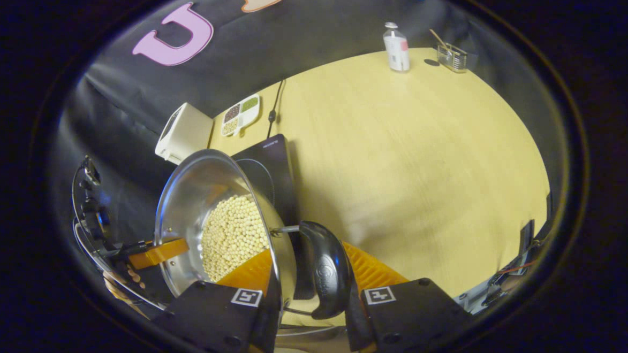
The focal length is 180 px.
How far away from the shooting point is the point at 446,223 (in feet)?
0.675

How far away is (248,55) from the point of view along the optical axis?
37.4 cm

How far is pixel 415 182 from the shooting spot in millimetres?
253

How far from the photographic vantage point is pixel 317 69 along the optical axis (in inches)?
18.81

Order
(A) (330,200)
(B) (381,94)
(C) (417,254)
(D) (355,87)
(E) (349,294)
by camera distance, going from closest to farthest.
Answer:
1. (E) (349,294)
2. (C) (417,254)
3. (A) (330,200)
4. (B) (381,94)
5. (D) (355,87)

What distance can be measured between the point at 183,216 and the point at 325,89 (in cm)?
48.0

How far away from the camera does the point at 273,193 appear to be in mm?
286

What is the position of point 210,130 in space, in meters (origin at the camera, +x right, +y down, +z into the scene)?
(-0.386, -0.196, 0.539)

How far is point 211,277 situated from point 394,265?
29.8cm

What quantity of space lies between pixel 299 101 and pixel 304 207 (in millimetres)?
329

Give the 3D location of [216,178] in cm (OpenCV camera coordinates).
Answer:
(-13.9, 0.4, 21.7)

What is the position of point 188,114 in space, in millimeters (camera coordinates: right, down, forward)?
(-431, -243, 436)

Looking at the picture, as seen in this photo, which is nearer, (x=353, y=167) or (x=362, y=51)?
(x=353, y=167)

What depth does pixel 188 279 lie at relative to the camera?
179 mm

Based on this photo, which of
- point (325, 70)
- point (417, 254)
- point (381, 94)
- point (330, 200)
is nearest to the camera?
point (417, 254)

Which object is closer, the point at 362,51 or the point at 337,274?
the point at 337,274

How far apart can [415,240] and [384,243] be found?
52 millimetres

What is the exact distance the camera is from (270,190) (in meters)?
0.291

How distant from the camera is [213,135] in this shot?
531 millimetres

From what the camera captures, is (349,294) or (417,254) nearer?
(349,294)

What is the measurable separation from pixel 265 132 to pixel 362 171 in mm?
278

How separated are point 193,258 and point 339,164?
0.334 meters

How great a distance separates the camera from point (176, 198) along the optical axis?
0.215 m
